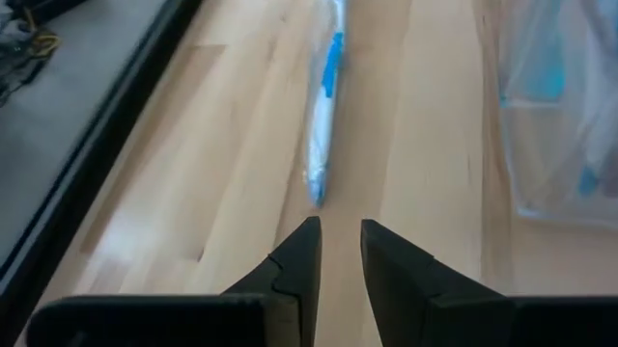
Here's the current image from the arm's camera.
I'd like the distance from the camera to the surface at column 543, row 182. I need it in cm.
14.6cm

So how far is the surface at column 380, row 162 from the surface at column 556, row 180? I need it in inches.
3.2in

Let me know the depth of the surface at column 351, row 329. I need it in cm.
14.2cm

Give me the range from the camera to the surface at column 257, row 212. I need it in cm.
18.3cm

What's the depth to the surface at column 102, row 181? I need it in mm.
228mm

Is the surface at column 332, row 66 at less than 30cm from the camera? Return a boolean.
true

